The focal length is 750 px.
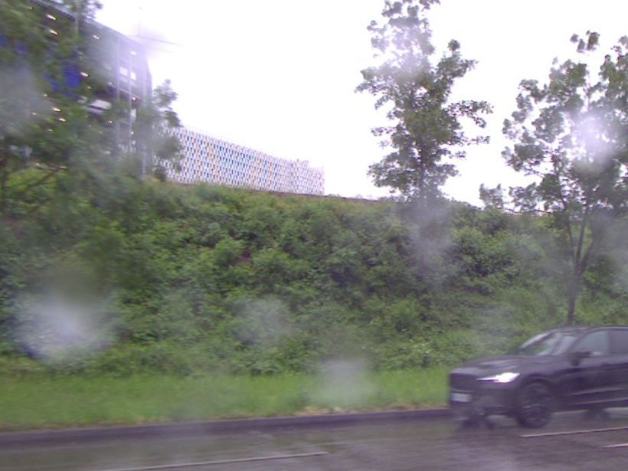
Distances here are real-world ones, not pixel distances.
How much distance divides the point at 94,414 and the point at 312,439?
3590mm

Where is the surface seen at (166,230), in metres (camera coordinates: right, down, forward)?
(-4.63, -0.11, 25.43)

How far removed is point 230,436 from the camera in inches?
496

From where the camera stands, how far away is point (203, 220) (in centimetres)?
2669

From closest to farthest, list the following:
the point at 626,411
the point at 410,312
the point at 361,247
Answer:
the point at 626,411 < the point at 410,312 < the point at 361,247

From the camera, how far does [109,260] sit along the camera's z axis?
1449cm

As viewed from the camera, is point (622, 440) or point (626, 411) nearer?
point (622, 440)

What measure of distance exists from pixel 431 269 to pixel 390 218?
4.01m

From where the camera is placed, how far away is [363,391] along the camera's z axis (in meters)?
14.0

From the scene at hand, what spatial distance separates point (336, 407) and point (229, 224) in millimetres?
15045

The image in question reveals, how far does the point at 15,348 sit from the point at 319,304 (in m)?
8.62

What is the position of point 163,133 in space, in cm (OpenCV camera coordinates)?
(-277, -182, 1518)

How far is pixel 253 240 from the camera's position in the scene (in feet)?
86.7

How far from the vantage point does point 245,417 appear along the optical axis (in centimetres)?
1235

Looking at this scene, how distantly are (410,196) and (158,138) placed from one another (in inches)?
535

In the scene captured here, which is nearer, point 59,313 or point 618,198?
point 618,198

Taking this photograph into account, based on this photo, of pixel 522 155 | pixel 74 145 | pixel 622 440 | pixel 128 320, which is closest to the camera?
pixel 622 440

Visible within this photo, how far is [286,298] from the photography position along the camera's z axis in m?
24.2

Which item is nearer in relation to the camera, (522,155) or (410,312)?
(522,155)

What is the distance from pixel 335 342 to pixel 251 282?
4.66m

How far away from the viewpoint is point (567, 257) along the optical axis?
58.4ft

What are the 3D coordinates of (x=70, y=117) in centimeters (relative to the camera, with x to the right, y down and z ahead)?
(-495, -230, 1703)

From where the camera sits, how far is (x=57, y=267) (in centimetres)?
2159
